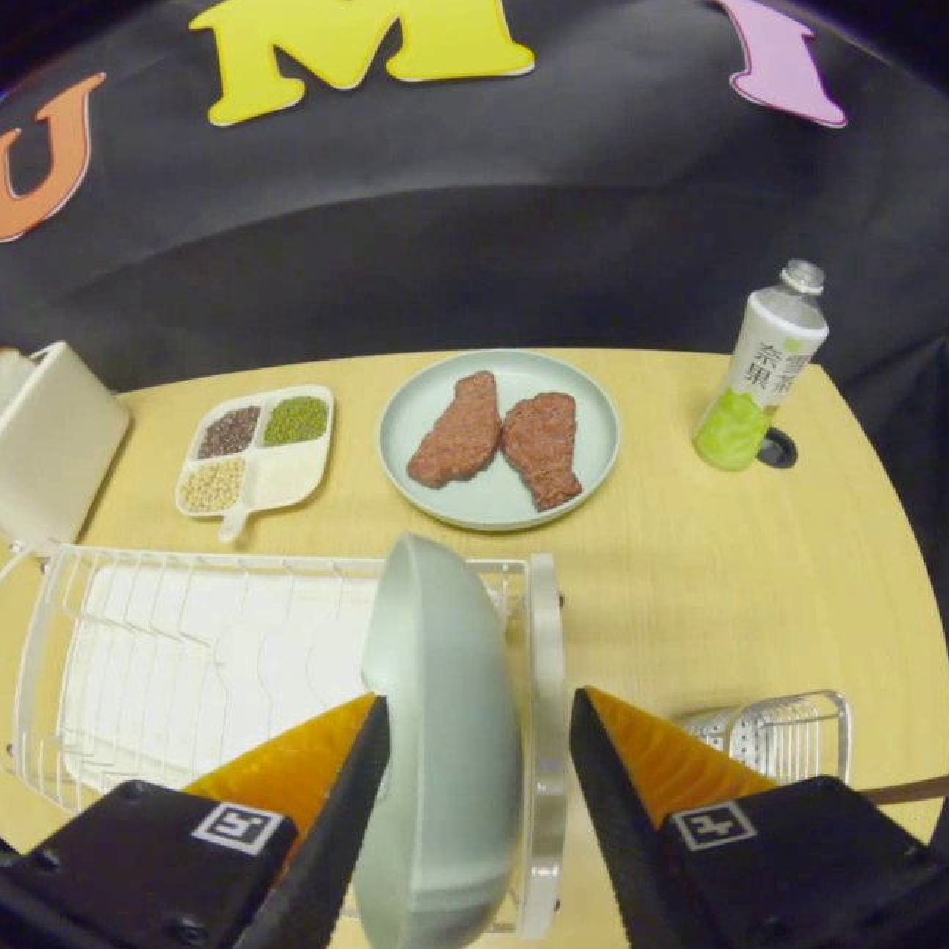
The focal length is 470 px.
Would the plate located at <486, 505> go between two walls 0.29 m apart? Answer in JSON. Answer: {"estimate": true}
The plate located at <486, 505> is how far from the camera? I need it in m. Answer in JSON. Answer: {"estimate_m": 0.390}
Compute the norm of the vector from the plate located at <486, 505> to the dish rack located at <192, 651>. I need it in m. Answer in JSON. Answer: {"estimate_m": 0.285}
